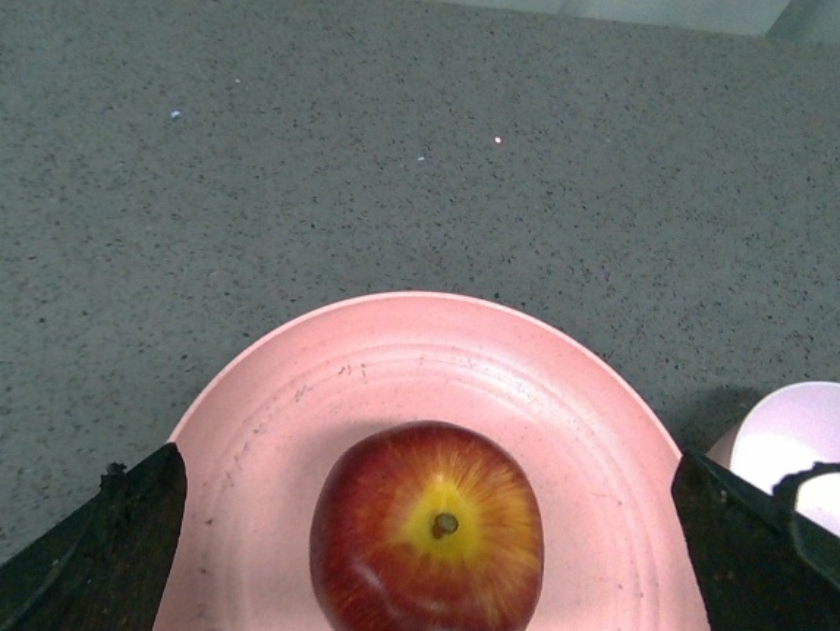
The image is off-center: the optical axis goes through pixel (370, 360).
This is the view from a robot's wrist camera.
Question: x, y, z in meters of the apple relative to the camera (x right, y down, z forward)?
Answer: (0.017, 0.051, 0.170)

